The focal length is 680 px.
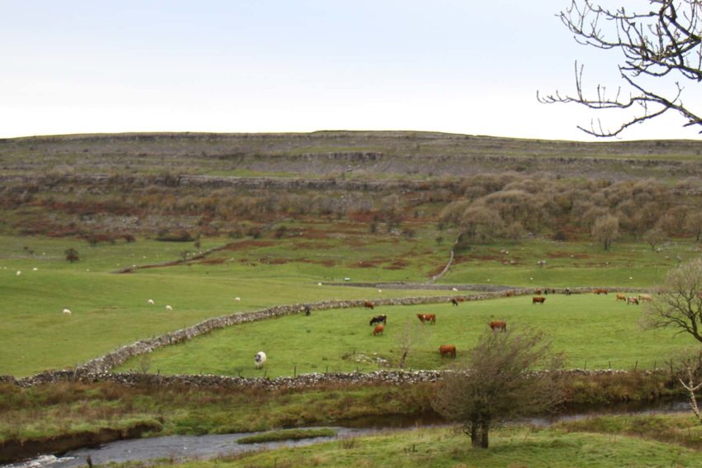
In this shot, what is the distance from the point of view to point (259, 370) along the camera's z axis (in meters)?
35.0

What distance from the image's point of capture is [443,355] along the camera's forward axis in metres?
36.5

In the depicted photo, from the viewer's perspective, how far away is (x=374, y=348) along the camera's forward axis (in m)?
38.3

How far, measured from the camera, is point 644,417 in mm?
26805

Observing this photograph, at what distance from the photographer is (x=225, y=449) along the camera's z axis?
25.3 metres

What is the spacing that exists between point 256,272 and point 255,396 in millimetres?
48342

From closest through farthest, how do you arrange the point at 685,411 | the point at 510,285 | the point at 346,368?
the point at 685,411 → the point at 346,368 → the point at 510,285

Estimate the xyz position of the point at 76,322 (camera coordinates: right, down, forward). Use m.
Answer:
(-16.37, 5.42, 42.41)

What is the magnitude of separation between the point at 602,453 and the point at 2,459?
2006 cm

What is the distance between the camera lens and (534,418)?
95.7 feet

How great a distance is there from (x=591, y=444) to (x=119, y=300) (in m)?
37.5

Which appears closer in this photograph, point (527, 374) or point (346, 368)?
point (527, 374)

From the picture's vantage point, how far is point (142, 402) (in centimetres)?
3053

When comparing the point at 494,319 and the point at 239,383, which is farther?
the point at 494,319

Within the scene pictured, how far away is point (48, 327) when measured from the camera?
41.1 m

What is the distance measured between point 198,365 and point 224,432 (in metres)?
7.84

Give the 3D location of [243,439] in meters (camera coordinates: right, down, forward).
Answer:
(-4.14, 8.05, 26.80)

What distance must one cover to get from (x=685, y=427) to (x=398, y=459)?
1172cm

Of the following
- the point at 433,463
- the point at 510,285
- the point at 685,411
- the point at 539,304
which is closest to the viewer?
the point at 433,463

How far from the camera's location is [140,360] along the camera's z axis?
118 feet

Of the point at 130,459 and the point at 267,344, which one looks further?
the point at 267,344

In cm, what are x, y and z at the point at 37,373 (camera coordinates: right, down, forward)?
(-1433, 648, 3254)

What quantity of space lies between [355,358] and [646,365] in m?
15.2
